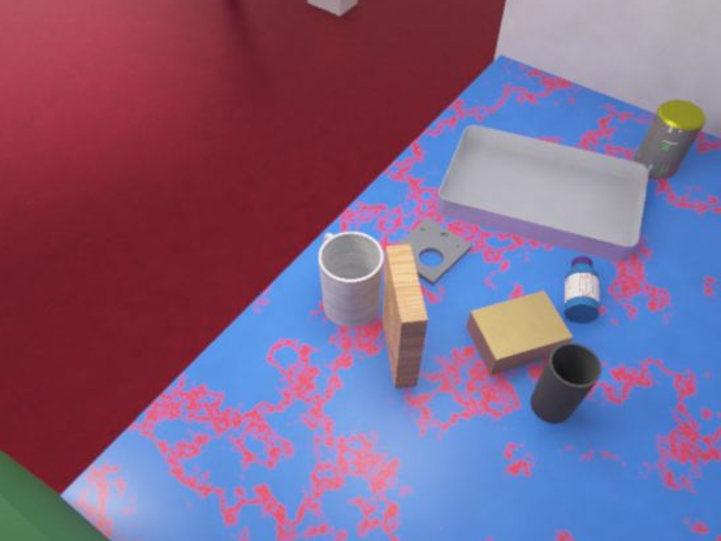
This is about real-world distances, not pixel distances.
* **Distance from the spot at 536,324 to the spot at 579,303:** 7.2 centimeters
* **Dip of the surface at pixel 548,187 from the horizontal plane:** 0 degrees
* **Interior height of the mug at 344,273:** 10.8 centimeters
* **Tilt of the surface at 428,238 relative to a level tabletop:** 1 degree
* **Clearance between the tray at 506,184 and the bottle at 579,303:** 3.9 centimeters
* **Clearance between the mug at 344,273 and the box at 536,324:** 12.8 centimeters
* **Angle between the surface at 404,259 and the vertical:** 90 degrees
